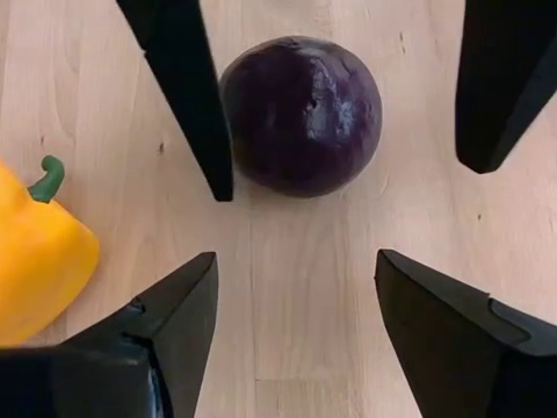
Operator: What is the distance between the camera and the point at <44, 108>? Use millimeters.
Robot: About 201mm.
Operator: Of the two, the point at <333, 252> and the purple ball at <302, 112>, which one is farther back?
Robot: The point at <333, 252>.
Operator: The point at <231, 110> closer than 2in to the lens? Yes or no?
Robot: No.
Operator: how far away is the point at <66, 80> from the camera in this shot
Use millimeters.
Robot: About 203mm.
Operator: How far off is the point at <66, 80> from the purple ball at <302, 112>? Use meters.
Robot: About 0.150m.
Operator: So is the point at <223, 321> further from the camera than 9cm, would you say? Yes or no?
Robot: Yes.
